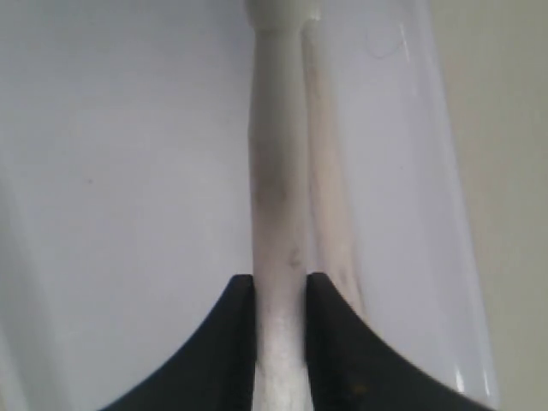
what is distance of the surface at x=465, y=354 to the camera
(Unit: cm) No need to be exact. 21 cm
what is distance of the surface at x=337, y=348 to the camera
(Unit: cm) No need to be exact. 8 cm
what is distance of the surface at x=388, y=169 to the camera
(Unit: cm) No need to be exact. 19 cm
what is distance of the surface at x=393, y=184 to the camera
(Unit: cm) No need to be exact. 19 cm
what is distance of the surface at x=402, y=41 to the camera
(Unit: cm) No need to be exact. 19 cm
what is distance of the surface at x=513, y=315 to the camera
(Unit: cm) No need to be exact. 22 cm
